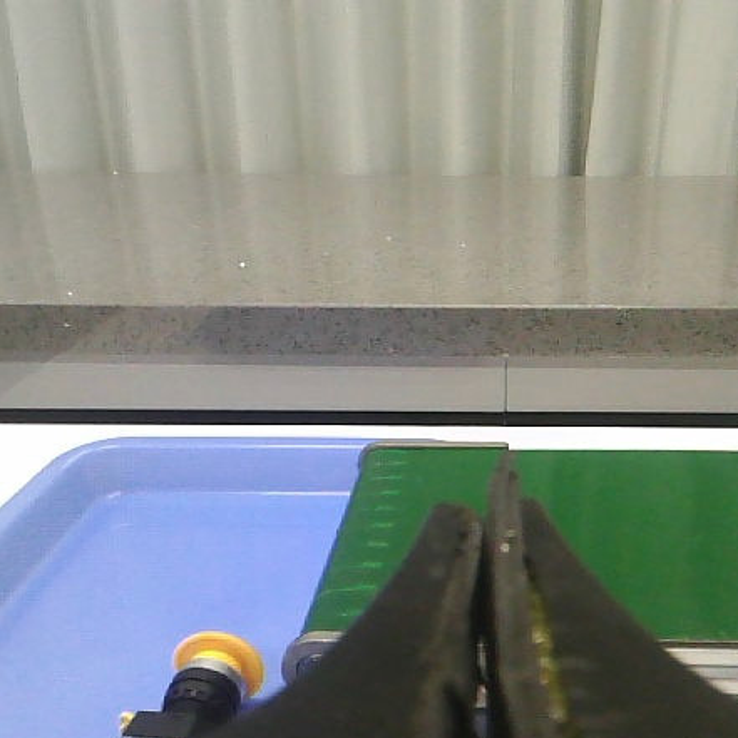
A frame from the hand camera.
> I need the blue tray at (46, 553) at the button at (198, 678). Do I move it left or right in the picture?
Right
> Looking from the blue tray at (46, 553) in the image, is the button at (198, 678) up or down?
Down
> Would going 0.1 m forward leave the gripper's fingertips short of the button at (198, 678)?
Yes
